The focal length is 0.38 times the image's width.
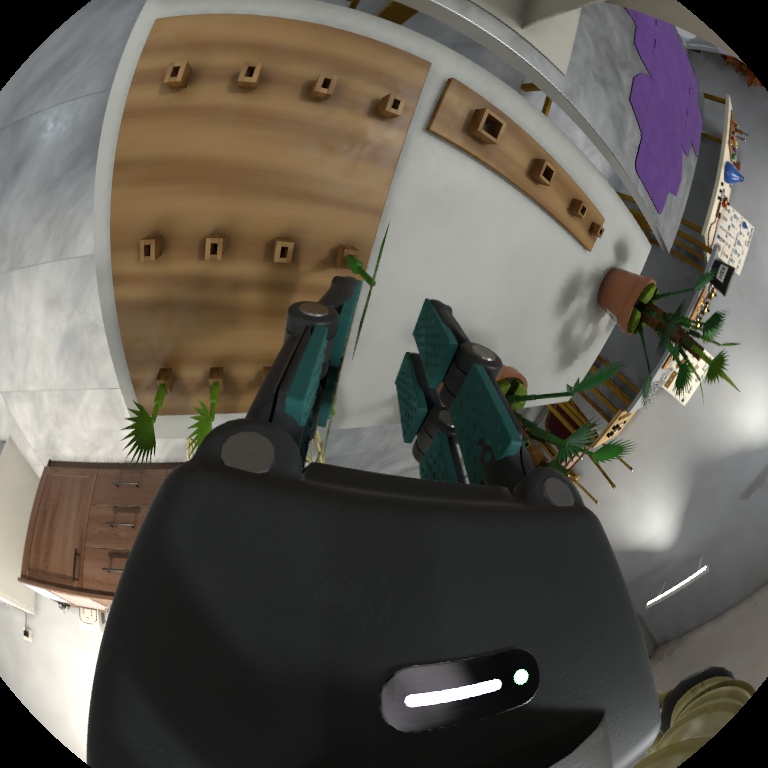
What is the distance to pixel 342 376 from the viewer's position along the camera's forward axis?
415 millimetres

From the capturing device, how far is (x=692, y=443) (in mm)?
1237

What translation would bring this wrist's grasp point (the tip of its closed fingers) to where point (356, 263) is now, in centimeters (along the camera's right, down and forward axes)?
(-2.3, -9.6, 12.2)

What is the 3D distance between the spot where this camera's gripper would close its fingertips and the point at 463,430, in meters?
0.058

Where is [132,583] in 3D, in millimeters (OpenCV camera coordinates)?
(-26, 21, 17)

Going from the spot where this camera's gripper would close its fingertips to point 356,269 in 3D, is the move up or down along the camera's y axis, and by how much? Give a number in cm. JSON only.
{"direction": "up", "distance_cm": 9.0}

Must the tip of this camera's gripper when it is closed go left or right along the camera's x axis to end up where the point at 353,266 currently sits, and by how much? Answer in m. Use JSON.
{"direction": "left", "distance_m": 0.027}

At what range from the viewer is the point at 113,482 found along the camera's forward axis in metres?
0.966

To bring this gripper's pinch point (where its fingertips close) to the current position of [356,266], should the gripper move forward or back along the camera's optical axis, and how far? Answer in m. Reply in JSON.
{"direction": "forward", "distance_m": 0.123}

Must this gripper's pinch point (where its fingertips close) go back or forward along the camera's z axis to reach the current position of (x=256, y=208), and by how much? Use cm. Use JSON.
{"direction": "forward", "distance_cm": 9.7}

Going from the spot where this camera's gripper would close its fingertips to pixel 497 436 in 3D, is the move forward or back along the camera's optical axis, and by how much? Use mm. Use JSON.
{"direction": "back", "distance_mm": 63}

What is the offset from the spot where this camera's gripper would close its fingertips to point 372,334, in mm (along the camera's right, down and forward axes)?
(-14, -53, 260)

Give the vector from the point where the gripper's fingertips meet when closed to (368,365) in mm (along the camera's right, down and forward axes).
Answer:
(-21, -13, 292)

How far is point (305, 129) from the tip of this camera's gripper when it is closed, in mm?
242

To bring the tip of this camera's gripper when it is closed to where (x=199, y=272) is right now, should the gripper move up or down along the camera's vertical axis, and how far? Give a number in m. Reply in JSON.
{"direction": "up", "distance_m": 0.100}

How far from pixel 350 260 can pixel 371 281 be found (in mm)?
59

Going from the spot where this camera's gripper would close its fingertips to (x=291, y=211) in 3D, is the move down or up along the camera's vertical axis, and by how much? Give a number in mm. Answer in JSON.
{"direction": "up", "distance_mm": 156}

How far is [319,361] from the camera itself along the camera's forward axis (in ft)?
0.223
